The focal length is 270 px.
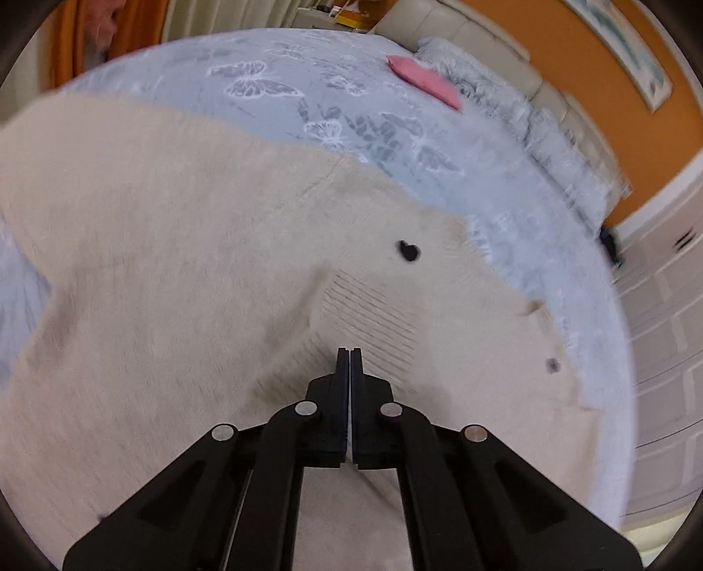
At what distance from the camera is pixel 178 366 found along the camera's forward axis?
3.99 inches

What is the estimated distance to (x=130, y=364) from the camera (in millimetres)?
89

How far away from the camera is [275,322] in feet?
0.432

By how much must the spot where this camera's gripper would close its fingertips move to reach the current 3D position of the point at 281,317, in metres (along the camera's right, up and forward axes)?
(-0.035, 0.018, 0.003)

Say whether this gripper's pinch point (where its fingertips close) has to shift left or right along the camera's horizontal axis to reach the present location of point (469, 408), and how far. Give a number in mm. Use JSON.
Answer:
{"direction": "right", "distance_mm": 84}

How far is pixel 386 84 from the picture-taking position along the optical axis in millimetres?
439

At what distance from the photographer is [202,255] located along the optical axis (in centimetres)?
13.1

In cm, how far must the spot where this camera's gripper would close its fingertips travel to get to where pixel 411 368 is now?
4.7

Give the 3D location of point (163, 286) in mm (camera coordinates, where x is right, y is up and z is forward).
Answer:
(-96, -1, 114)

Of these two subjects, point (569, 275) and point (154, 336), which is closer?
point (154, 336)

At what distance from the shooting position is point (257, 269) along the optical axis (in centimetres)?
14.0

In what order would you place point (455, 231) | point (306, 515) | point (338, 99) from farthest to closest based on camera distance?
1. point (338, 99)
2. point (455, 231)
3. point (306, 515)

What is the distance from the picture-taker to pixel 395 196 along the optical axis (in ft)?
0.723

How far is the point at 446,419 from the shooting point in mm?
150

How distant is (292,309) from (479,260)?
0.193 m

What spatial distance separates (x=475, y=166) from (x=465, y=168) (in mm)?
50

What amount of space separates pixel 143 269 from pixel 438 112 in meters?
0.625

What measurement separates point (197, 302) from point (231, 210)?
0.063m

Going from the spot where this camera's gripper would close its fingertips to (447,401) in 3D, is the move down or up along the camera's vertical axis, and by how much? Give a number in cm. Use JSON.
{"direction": "down", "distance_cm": 4.1}

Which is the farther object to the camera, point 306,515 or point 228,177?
point 228,177

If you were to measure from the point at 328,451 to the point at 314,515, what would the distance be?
7.5 centimetres

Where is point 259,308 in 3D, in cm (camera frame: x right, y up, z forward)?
(-4.6, -1.2, 13.1)

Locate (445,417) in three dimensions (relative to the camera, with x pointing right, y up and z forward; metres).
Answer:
(0.061, -0.085, 0.150)

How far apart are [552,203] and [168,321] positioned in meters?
0.954

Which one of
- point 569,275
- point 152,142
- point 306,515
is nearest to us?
point 306,515

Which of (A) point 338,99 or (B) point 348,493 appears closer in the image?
(B) point 348,493

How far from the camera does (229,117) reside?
0.201 m
